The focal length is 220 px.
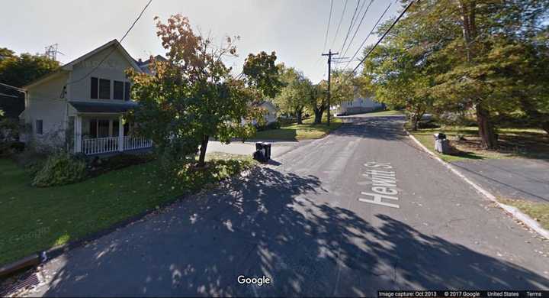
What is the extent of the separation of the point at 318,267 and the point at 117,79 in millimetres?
15811

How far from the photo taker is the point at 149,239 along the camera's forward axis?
13.5ft

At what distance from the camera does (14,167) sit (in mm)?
10711

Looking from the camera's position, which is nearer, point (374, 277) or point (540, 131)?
point (374, 277)

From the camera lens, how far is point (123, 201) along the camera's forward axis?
6.12 m

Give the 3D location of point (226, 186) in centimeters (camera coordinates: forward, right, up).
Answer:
(730, -159, -126)

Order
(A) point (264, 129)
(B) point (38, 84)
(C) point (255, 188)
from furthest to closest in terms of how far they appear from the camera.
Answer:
(A) point (264, 129) > (B) point (38, 84) > (C) point (255, 188)

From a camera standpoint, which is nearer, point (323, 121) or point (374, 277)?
point (374, 277)

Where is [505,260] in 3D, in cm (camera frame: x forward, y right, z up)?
(330, 347, -167)

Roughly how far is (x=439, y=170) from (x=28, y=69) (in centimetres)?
3010

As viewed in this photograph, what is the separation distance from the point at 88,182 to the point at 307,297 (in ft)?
30.9

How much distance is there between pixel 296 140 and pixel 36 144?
1733 cm

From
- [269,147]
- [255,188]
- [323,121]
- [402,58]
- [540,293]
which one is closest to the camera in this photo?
[540,293]

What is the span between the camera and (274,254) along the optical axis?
3.54m

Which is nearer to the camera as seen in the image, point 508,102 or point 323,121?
point 508,102

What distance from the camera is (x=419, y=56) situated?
51.9ft

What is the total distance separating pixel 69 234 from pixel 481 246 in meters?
7.52

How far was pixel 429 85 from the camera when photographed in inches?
658

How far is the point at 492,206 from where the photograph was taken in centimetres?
530

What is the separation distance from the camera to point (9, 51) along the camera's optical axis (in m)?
18.5

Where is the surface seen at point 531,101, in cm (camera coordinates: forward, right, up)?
(1066, 1249, 232)

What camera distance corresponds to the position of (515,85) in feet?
34.4

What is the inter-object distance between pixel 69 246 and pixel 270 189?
15.4ft
